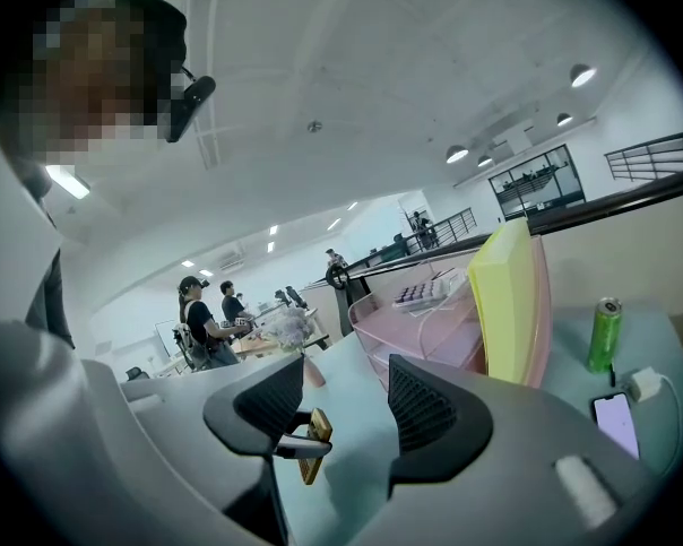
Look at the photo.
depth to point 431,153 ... 3993 millimetres
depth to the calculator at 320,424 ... 247 millimetres
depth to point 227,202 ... 2261 millimetres
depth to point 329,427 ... 240 millimetres
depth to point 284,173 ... 2614 millimetres
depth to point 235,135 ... 1932 millimetres
